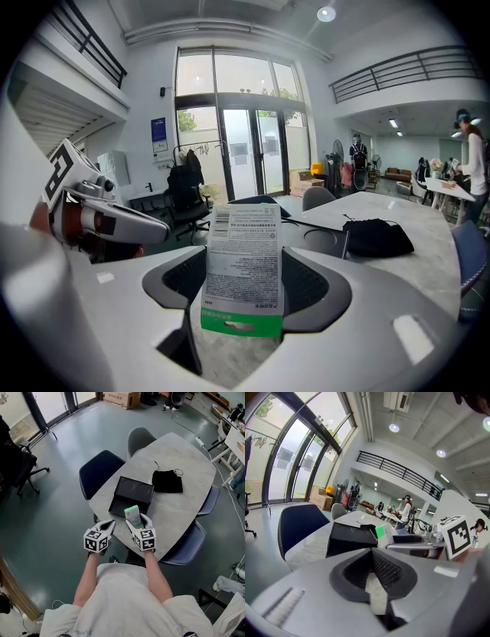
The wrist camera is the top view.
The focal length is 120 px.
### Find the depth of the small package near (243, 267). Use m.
The camera is 0.084 metres from the small package near (243, 267).

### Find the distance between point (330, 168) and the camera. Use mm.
The camera is 2642 millimetres from point (330, 168).

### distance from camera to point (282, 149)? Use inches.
Approximately 113.1 inches.

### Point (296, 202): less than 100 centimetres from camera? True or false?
false

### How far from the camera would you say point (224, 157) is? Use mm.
Estimated at 2468 millimetres.

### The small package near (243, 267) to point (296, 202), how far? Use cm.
Roughly 270.0 centimetres in a straight line.

